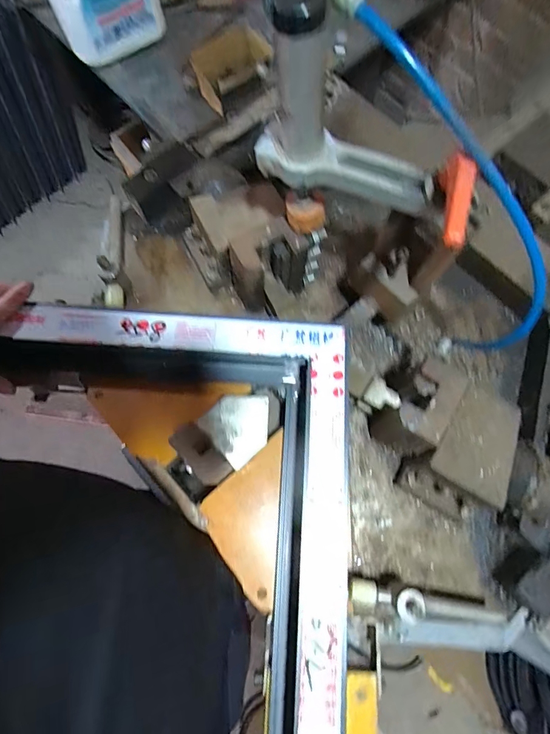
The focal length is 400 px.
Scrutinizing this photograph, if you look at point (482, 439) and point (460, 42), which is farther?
point (460, 42)

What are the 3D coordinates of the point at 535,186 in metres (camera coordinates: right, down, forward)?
(0.389, -0.270, 0.602)

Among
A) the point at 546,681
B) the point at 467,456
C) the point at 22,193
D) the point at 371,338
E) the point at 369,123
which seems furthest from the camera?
the point at 22,193

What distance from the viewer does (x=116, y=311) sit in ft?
1.590

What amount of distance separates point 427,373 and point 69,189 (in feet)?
6.180

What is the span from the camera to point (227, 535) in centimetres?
48.2

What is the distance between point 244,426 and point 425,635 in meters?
0.337

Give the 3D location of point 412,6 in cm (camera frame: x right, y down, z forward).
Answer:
(32.2, -84.4, 94.4)

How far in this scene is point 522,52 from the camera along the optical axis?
1112mm

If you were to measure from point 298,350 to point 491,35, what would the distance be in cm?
121.6

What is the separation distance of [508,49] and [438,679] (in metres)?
1.808

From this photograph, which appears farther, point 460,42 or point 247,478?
point 460,42

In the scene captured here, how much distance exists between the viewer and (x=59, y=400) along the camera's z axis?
0.560m

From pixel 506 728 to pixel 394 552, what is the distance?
1.111m

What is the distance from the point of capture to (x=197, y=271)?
22.82 inches

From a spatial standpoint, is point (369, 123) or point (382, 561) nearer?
point (382, 561)

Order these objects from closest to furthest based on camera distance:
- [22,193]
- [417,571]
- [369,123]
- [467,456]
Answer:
[467,456], [417,571], [369,123], [22,193]

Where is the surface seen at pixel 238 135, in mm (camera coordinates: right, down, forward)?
(-53, -335, 584)

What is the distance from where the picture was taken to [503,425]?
0.431 metres

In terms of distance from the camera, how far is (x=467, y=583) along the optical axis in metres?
0.469

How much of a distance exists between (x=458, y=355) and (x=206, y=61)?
0.848 meters

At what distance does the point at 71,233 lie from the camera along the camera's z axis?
66.73 inches

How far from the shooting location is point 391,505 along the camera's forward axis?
0.493m
